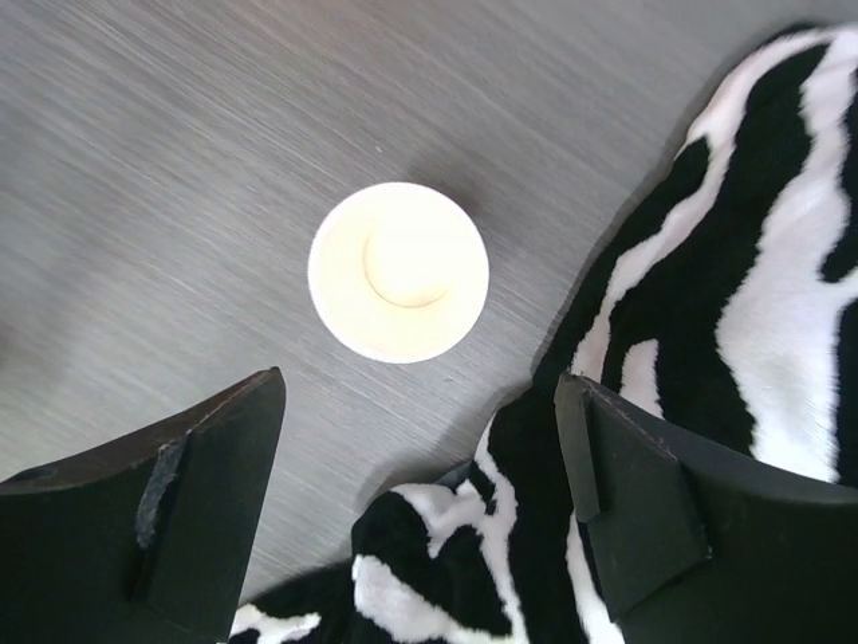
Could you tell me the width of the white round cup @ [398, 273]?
About 8.7 centimeters
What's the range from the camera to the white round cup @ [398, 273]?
About 34.6 centimeters
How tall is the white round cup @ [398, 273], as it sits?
About 10.3 centimeters
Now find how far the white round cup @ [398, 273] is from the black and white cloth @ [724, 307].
About 19.0 centimeters
